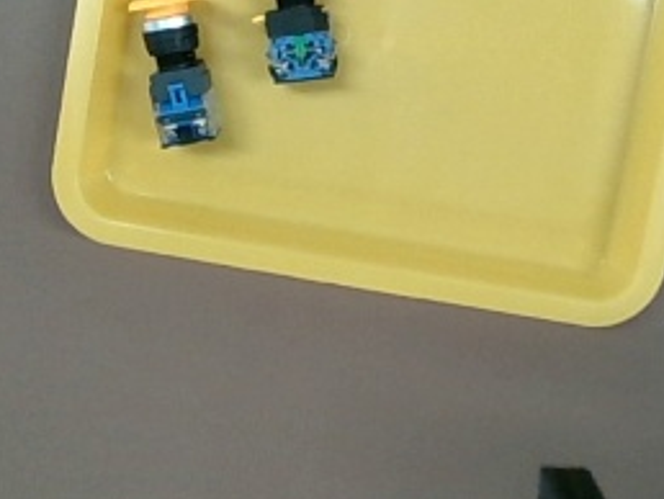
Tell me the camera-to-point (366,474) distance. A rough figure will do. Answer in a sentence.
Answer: Its depth is about 59 cm.
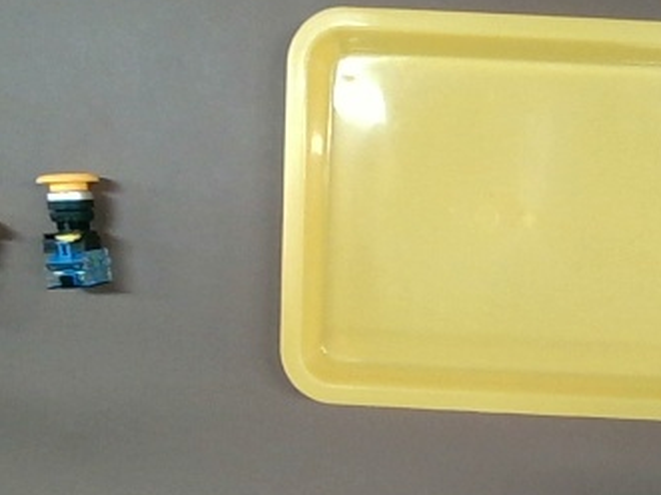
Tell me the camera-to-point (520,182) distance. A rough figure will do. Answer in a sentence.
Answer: Its depth is about 53 cm.
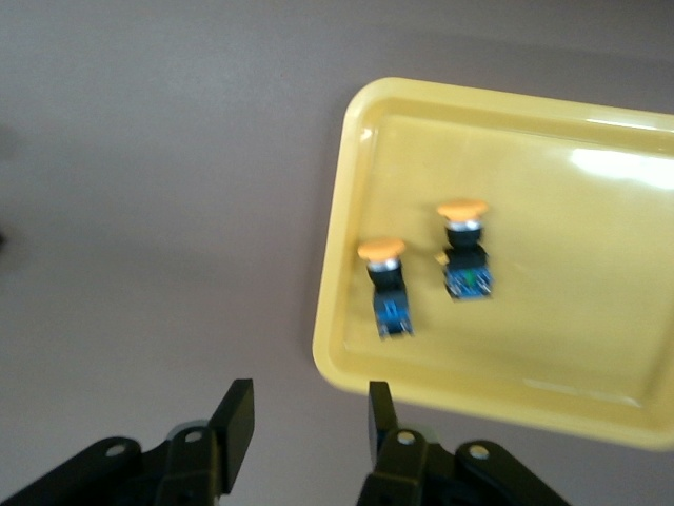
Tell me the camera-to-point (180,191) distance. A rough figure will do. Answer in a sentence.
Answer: Its depth is about 38 cm.
